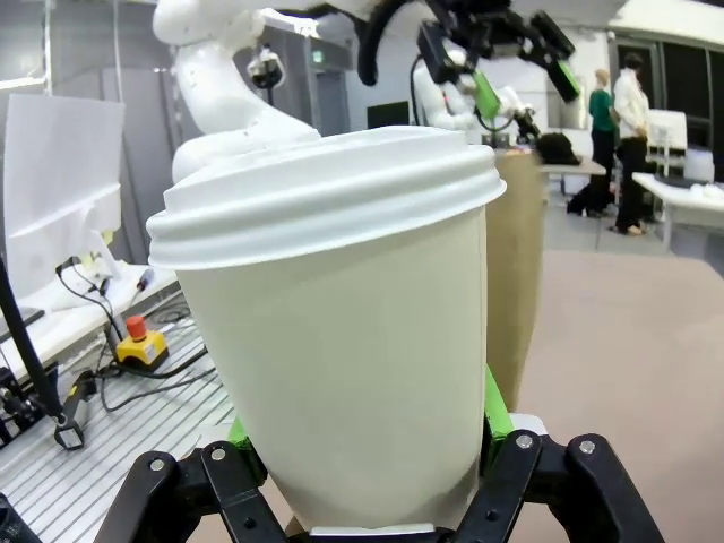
[INFO] distance the surface at (152, 204) to the cup located at (339, 362): 3689 mm
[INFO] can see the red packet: no
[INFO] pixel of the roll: roll not found
